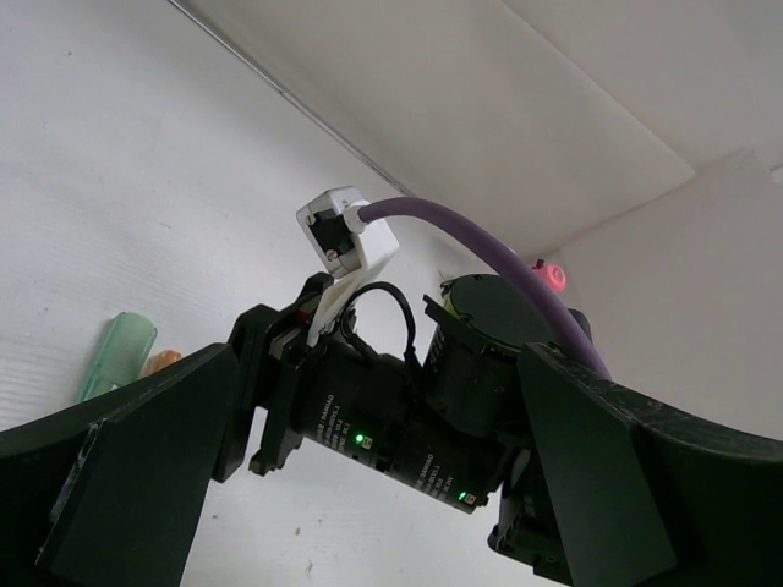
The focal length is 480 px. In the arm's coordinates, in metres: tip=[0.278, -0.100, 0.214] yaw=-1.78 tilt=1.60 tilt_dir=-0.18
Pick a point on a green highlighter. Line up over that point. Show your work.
Green highlighter: pixel (115, 355)
Spot straight below the gripper: (80, 496)
Gap right in the image: about -0.016 m, ignoring height (the point only appears right of the landing spot because of the viewpoint)
Gap up in the image: about 0.074 m
Image right, in the arm's axes = (cos(yaw), sin(yaw)) = (cos(-1.78), sin(-1.78)) = (-0.208, -0.978)
Image up, in the arm's axes = (-sin(yaw), cos(yaw)) = (0.978, -0.208)
Move = gap right * image right + gap up * image up = -0.016 * (-0.208, -0.978) + 0.074 * (0.978, -0.208) = (0.076, 0.000) m
Target = tip + move = (0.278, -0.100) + (0.076, 0.000) = (0.354, -0.100) m
Distance to move = sqrt(0.076^2 + 0.000^2) = 0.076 m
Lined up already (within 0.02 m)? 0.076 >= 0.02, so no
